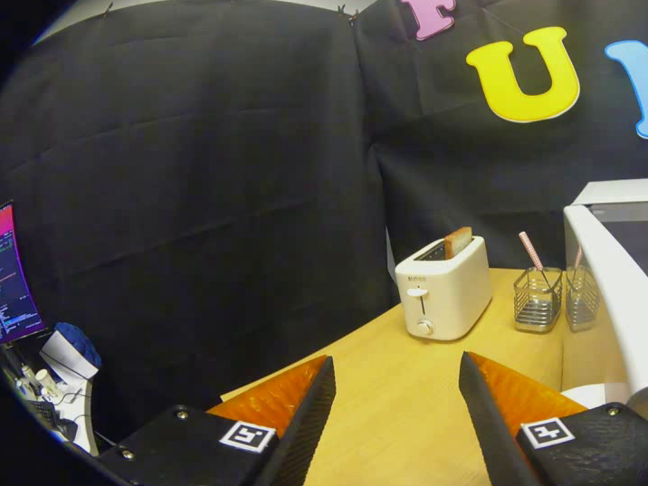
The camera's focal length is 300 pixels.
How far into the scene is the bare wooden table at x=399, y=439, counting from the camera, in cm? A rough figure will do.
About 28 cm.
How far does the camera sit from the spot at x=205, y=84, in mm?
About 684 mm.
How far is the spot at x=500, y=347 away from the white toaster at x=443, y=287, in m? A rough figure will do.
About 0.15 m.
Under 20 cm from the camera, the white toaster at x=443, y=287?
No.
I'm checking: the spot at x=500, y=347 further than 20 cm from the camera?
Yes.
